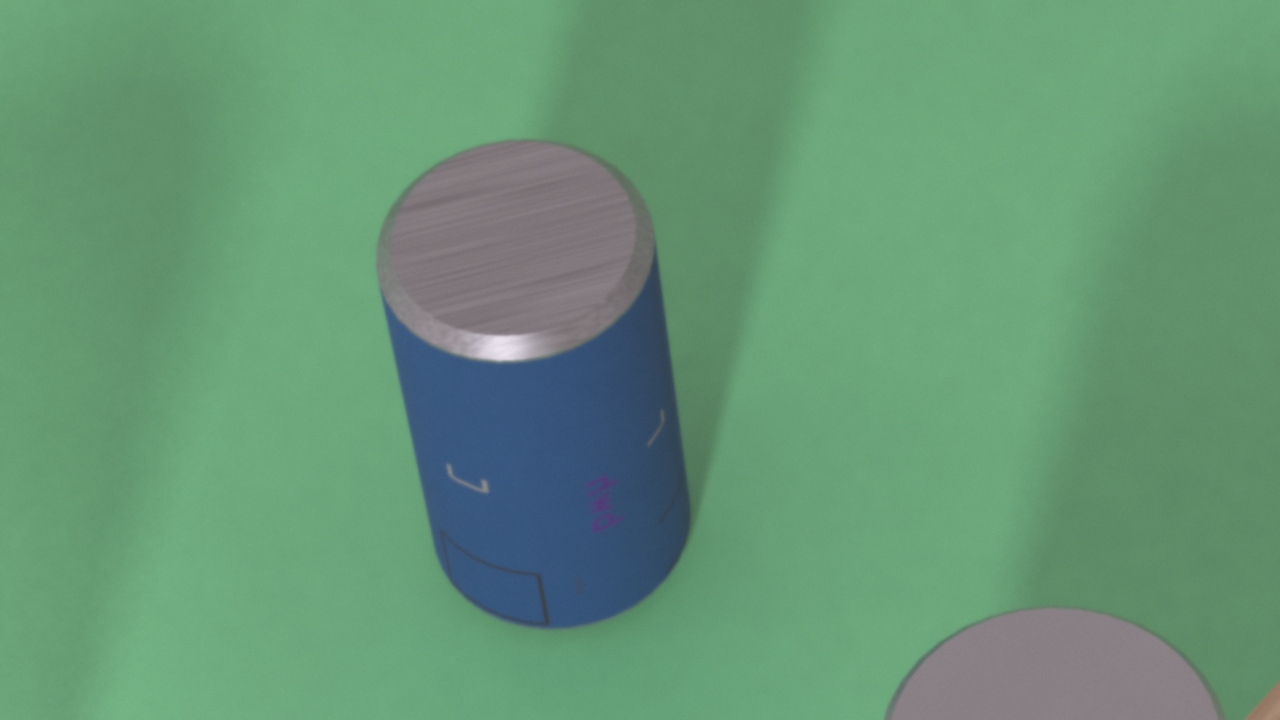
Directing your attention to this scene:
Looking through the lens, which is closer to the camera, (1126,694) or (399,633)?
(1126,694)

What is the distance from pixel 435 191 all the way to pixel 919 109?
8.05 inches

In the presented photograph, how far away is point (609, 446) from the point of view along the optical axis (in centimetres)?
113.7

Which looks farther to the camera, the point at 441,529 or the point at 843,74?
the point at 843,74

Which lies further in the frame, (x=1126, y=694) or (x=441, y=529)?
(x=441, y=529)

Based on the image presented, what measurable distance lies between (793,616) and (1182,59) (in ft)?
0.676

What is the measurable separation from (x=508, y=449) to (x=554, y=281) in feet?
0.152

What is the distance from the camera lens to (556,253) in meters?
1.112

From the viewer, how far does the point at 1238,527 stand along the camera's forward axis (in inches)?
47.12

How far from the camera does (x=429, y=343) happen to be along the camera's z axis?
1.105 m

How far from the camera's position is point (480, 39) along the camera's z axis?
1.314 m

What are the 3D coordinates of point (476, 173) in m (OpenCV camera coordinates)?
(-0.039, -0.044, 1.128)

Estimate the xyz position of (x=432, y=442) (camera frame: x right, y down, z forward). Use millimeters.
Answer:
(-50, 20, 1144)

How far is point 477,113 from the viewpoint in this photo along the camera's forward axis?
1298mm

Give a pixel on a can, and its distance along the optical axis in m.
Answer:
[537, 381], 1.107 m

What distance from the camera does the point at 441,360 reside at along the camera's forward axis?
1.108m

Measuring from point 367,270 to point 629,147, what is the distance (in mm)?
80

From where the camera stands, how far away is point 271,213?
128.4 centimetres
